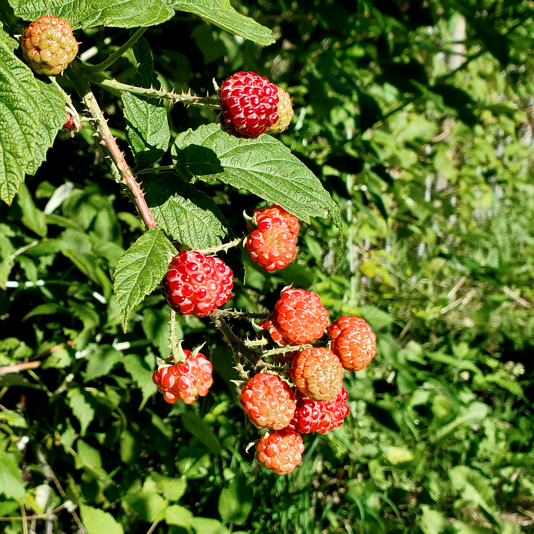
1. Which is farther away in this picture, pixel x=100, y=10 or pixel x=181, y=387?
pixel x=181, y=387
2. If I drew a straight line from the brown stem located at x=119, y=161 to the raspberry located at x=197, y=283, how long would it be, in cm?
3.0
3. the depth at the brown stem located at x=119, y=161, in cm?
18.0
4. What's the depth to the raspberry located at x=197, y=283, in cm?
17.1
